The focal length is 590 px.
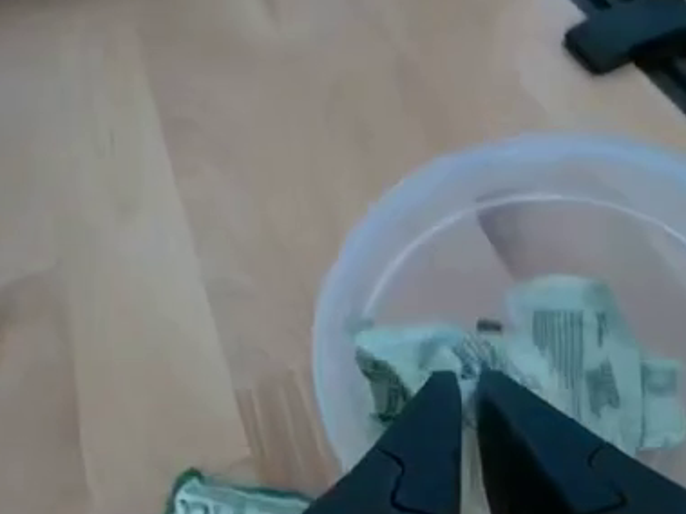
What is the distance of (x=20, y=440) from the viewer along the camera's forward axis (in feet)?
0.61

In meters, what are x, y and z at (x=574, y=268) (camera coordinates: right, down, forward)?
(0.074, 0.004, 0.180)

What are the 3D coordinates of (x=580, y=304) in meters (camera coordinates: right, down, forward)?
(0.066, 0.013, 0.157)

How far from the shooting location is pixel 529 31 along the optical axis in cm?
24.8

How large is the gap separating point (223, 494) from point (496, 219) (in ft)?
0.39

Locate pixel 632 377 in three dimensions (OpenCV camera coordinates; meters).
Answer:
(0.076, 0.031, 0.144)

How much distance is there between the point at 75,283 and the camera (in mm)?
216

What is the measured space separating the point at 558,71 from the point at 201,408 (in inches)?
7.24

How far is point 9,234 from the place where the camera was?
0.774 feet

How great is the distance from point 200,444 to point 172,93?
16.0 cm

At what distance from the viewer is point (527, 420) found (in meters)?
0.08

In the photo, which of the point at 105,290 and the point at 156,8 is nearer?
the point at 105,290

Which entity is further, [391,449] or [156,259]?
[156,259]

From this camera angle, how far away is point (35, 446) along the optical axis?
18.3 cm

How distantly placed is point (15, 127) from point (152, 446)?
0.17 meters

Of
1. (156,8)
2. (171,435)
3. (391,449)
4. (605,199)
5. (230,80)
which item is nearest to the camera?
(391,449)

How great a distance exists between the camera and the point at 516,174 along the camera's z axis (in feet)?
0.48

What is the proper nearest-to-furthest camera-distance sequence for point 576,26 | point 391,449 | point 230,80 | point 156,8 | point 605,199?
point 391,449
point 605,199
point 576,26
point 230,80
point 156,8

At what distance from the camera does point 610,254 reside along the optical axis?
7.10 inches

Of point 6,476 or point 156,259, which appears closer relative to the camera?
point 6,476

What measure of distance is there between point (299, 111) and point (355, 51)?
4.1 centimetres

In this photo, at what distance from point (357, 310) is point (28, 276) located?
14.6cm

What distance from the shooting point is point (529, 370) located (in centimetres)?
15.1
